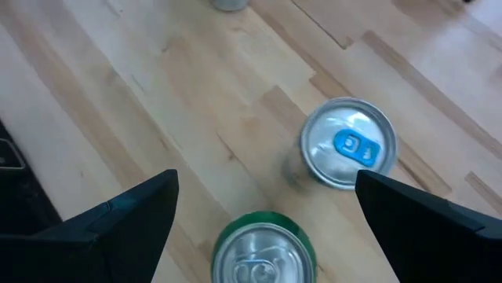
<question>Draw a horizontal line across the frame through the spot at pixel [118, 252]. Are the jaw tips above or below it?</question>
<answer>above</answer>
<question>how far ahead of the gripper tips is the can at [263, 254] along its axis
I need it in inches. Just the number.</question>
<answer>0.7</answer>
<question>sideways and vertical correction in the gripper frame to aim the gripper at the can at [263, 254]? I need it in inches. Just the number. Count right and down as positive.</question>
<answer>(-0.1, 2.2)</answer>
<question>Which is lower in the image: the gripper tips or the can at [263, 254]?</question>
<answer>the can at [263, 254]</answer>
